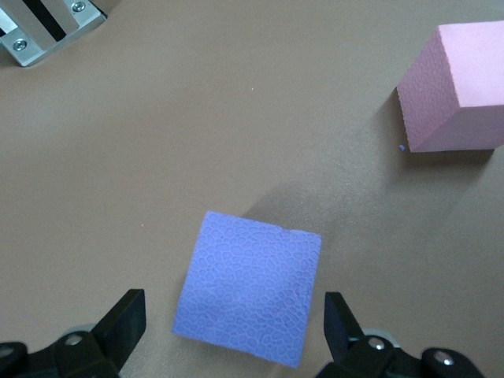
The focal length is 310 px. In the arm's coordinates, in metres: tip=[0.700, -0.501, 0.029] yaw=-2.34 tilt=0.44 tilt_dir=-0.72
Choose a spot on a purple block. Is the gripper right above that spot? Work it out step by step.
Purple block: at (248, 295)
Spot straight below the gripper: (235, 307)
Error right in the image ~ 0.009 m
Error up in the image ~ 0.006 m
Image right, in the arm's axes = (cos(yaw), sin(yaw)) = (cos(-2.34), sin(-2.34)) = (-0.696, -0.718)
Image up, in the arm's axes = (-sin(yaw), cos(yaw)) = (0.718, -0.696)
Move = error right * image right + error up * image up = 0.009 * (-0.696, -0.718) + 0.006 * (0.718, -0.696) = (-0.002, -0.011) m
New position = tip + move = (0.700, -0.501) + (-0.002, -0.011) = (0.698, -0.512) m
Distance to move = sqrt((-0.002)**2 + (-0.011)**2) = 0.011 m
Lined up (within 0.02 m)? 0.011 < 0.02, so yes
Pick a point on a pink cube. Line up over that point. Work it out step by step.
Pink cube: at (457, 87)
Spot straight below the gripper: (235, 307)
Error right in the image ~ 0.129 m
Error up in the image ~ 0.115 m
Image right, in the arm's axes = (cos(yaw), sin(yaw)) = (cos(-2.34), sin(-2.34)) = (-0.696, -0.718)
Image up, in the arm's axes = (-sin(yaw), cos(yaw)) = (0.718, -0.696)
Move = error right * image right + error up * image up = 0.129 * (-0.696, -0.718) + 0.115 * (0.718, -0.696) = (-0.007, -0.173) m
New position = tip + move = (0.700, -0.501) + (-0.007, -0.173) = (0.693, -0.674) m
Distance to move = sqrt((-0.007)**2 + (-0.173)**2) = 0.173 m
Lined up already (within 0.02 m)? 0.173 >= 0.02, so no
